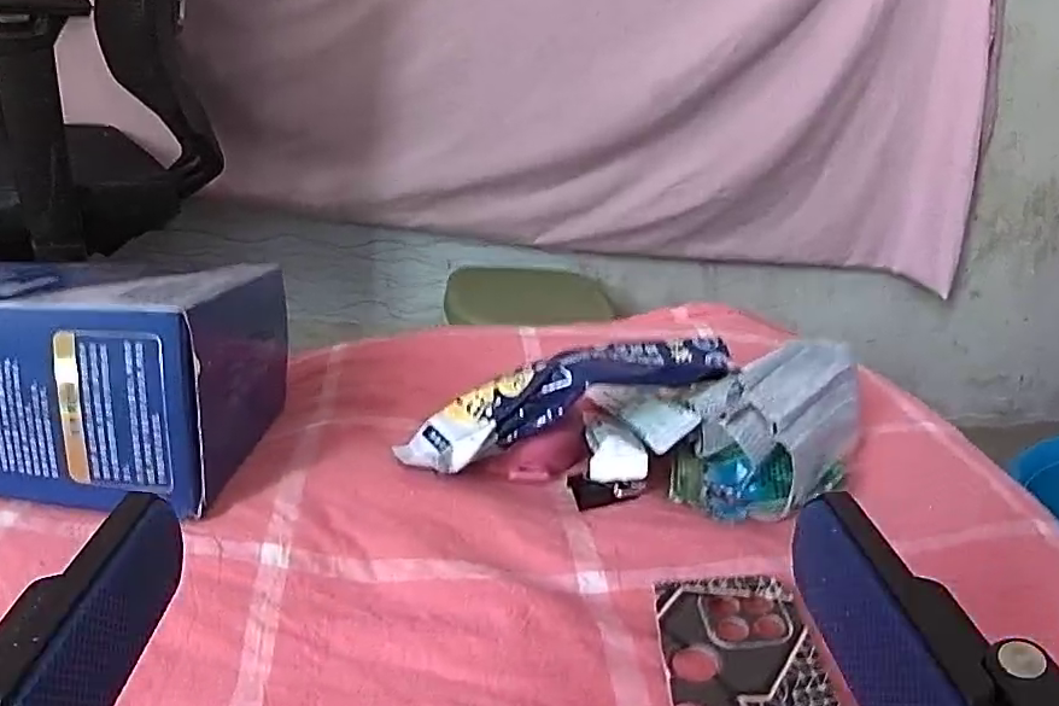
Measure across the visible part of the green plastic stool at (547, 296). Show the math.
True span: about 23.4 cm
Edges: (444, 296), (608, 296)
Apparent span = 608 - 444 = 164 px
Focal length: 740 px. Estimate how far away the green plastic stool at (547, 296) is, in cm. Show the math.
Depth = focal length * true span / apparent span = 740 * 23.4 / 164 = 105.6 cm
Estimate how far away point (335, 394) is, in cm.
35.4
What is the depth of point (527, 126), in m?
1.06
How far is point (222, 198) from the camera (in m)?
1.10
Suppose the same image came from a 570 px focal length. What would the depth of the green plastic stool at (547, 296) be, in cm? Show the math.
Depth = focal length * true span / apparent span = 570 * 23.4 / 164 = 81.3 cm
